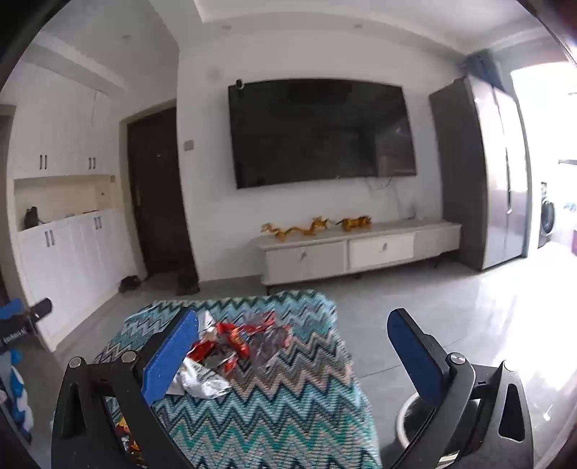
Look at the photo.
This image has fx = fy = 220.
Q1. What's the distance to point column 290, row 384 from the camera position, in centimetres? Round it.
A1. about 33 cm

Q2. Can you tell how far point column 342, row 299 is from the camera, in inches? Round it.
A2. about 58 in

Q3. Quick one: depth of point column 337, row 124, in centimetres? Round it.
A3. about 158 cm

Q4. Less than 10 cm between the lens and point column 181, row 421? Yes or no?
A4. no

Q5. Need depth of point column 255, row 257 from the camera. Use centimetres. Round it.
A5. about 183 cm

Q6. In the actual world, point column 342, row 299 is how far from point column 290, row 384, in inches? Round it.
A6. about 47 in

